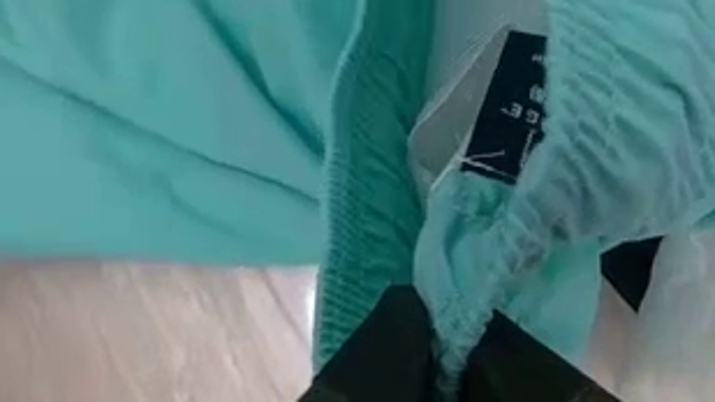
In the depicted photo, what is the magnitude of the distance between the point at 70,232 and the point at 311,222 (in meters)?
0.100

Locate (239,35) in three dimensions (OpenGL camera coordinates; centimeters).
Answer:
(-4.5, 6.3, -28.3)

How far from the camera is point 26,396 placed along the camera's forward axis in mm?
307

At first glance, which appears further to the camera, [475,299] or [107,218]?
[107,218]

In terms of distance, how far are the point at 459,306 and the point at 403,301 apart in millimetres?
12

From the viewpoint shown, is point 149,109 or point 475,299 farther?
point 149,109

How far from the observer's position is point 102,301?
1.000ft

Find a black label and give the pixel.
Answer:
[491, 121]

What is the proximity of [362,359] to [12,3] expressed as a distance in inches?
11.27

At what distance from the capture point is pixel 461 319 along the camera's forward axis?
89 millimetres

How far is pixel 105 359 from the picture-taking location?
0.302 meters

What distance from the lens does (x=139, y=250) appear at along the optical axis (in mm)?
296

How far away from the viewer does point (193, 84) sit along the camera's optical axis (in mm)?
284

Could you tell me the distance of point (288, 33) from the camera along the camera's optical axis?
268mm

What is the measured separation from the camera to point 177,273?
0.300 m

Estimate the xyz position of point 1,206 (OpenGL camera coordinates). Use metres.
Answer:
(-0.144, -0.002, -0.303)
